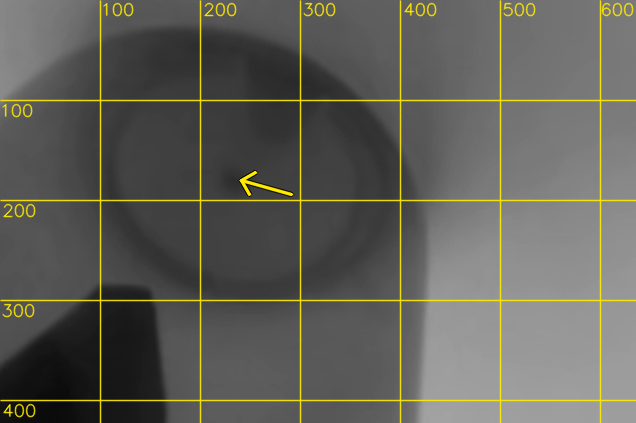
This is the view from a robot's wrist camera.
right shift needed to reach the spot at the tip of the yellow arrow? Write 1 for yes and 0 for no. 0
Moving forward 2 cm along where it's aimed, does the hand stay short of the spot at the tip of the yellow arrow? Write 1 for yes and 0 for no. 1
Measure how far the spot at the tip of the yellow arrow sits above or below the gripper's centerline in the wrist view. up: 0.1 cm
